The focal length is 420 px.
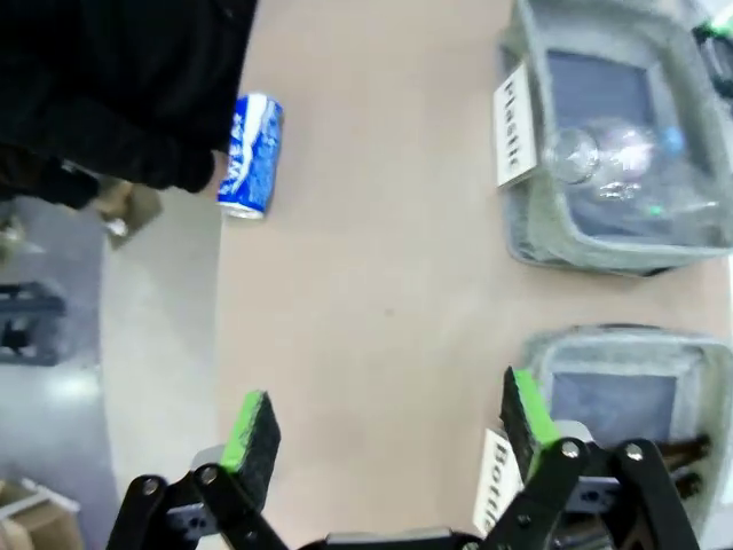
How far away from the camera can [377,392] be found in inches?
16.03

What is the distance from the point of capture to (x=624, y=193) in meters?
0.251

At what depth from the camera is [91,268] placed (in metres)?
1.481

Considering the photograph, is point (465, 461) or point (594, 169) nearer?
point (594, 169)

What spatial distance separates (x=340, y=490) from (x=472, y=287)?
0.255 metres

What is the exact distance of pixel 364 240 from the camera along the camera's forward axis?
420 millimetres

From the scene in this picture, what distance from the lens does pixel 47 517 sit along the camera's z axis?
1.272 metres

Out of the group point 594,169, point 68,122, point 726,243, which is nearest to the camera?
point 594,169

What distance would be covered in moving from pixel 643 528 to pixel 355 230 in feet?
1.247

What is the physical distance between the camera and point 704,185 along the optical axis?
1.058 feet

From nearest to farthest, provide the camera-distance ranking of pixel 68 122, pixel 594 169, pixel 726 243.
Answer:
pixel 594 169 → pixel 726 243 → pixel 68 122

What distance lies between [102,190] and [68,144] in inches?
47.22

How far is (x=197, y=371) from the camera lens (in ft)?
4.445

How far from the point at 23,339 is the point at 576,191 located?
2.167 m

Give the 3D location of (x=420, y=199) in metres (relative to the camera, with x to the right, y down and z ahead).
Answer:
(0.054, -0.083, 0.415)

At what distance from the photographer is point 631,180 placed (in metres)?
0.248

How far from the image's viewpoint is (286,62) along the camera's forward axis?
45.1 cm

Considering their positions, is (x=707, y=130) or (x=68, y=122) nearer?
(x=707, y=130)

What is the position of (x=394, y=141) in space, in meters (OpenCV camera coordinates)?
(0.028, -0.149, 0.424)

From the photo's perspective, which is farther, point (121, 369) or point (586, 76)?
point (121, 369)

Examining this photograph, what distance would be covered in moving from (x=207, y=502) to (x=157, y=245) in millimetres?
1555

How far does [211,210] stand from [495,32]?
121.6 centimetres

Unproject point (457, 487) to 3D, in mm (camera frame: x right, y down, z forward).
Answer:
(93, 213, 388)
